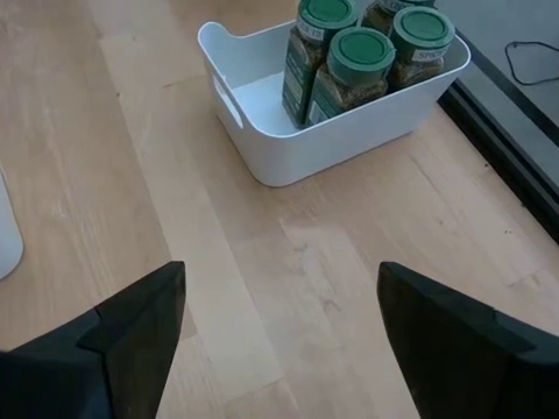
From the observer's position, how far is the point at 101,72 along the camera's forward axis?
1.264 ft

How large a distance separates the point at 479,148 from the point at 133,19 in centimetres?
40.0

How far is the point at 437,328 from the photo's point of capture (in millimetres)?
80

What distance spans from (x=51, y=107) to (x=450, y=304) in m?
0.403

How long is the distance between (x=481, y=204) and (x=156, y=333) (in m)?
0.336

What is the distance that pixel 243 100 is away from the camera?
1.229 feet

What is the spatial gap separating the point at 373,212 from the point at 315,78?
0.401 ft

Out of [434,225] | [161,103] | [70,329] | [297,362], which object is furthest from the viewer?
[161,103]

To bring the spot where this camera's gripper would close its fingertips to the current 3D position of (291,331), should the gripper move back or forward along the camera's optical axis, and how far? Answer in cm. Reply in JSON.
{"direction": "forward", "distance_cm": 16.9}

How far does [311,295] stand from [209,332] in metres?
0.082

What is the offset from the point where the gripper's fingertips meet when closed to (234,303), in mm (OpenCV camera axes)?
(-36, 52, 175)

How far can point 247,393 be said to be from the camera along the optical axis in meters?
0.256

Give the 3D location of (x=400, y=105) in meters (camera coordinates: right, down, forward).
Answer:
(0.095, -0.083, 0.308)

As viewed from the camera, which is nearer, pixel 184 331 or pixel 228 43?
pixel 184 331

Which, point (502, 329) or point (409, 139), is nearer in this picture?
point (502, 329)

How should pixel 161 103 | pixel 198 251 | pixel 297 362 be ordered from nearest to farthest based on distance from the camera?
pixel 297 362 < pixel 198 251 < pixel 161 103

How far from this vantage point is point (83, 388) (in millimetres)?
51

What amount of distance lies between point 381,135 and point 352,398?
21.5 cm

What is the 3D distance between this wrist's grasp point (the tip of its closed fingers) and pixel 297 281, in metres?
0.192

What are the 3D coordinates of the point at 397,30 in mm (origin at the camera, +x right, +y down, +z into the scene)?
(83, -127, 276)

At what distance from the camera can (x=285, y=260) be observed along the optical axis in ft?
1.000

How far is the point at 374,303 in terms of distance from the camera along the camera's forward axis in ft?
0.965

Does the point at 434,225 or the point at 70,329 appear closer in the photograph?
the point at 70,329

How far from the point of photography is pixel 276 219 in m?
0.321

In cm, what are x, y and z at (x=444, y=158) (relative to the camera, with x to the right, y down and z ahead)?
(15.2, -4.7, 36.5)

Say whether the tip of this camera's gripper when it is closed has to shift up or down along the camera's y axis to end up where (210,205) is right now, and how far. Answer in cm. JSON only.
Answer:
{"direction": "up", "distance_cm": 2.2}

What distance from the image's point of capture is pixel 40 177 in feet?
1.052
